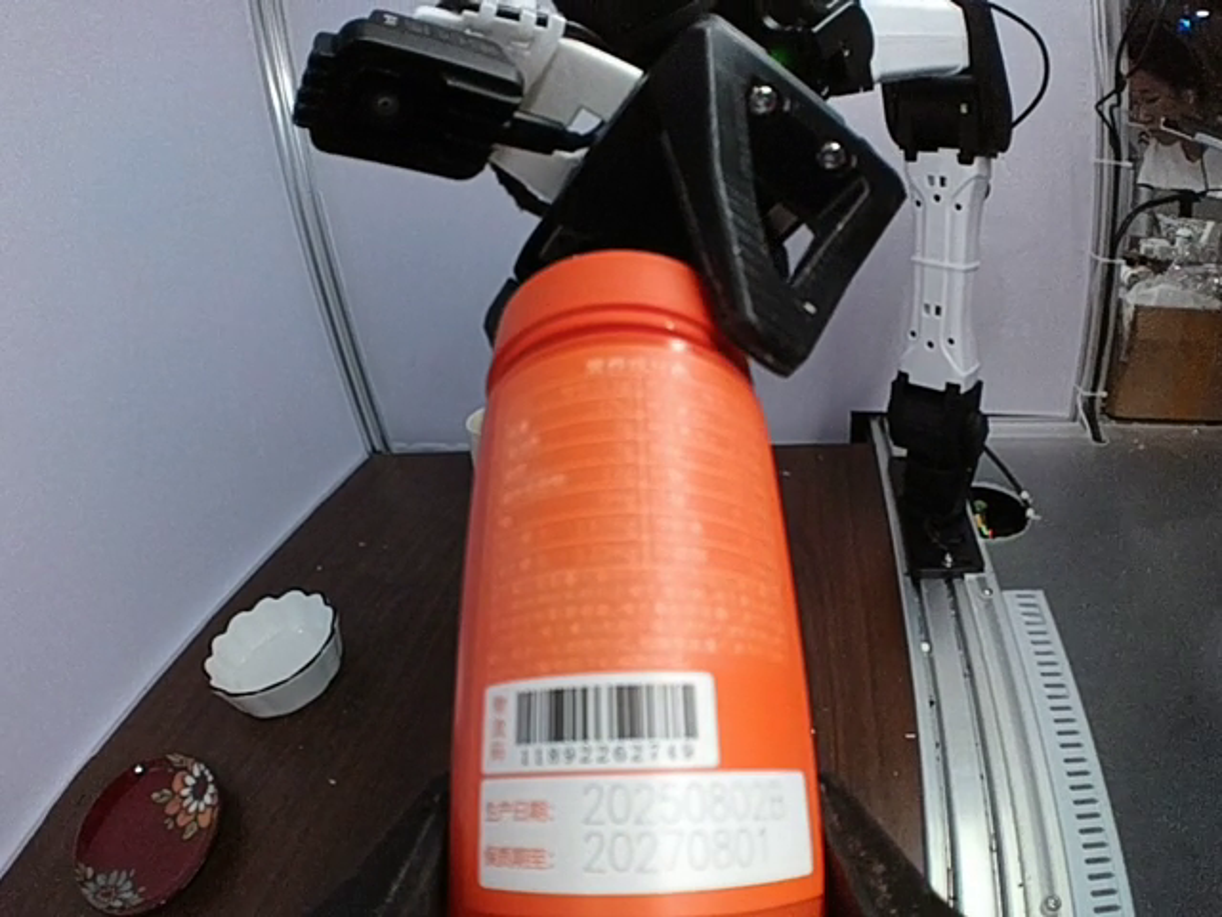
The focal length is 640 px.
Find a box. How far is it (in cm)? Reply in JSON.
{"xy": [1169, 348], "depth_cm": 59.7}
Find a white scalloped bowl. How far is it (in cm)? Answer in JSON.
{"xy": [273, 660], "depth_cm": 52.7}
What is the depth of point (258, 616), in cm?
54.6
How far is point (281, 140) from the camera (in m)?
0.730
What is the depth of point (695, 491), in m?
0.084
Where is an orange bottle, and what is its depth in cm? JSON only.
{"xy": [634, 746], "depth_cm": 6.5}
